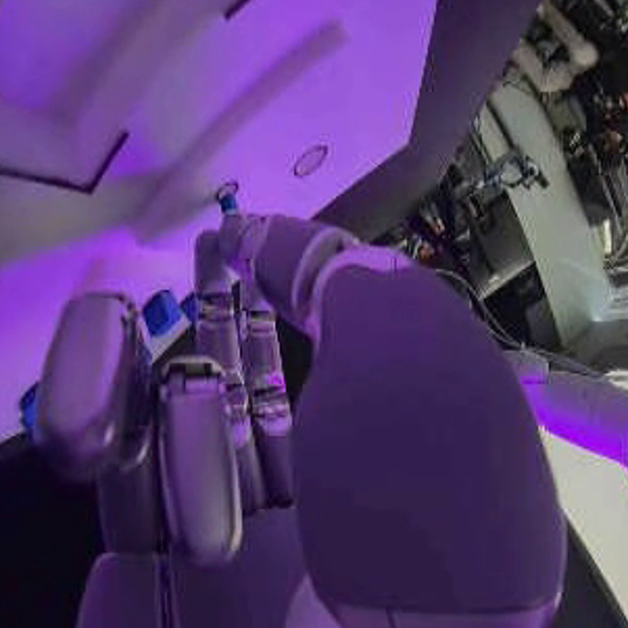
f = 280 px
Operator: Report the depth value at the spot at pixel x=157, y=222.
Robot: It's 11.6 centimetres away.
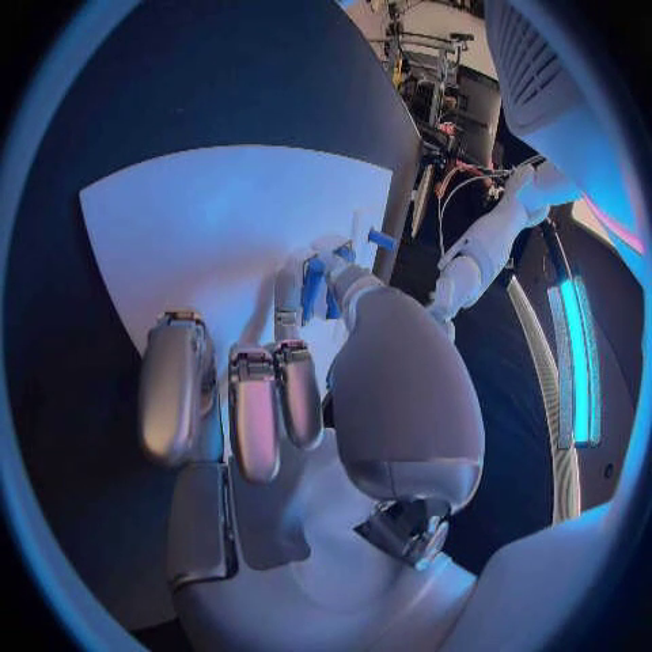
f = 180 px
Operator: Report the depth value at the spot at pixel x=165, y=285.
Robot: It's 6.7 centimetres away.
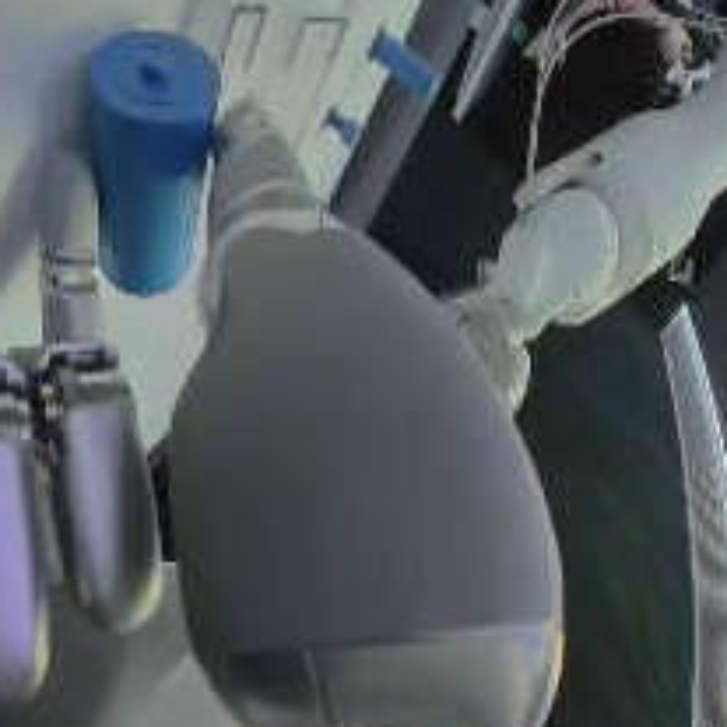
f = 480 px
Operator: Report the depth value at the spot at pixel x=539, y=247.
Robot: It's 41.5 centimetres away.
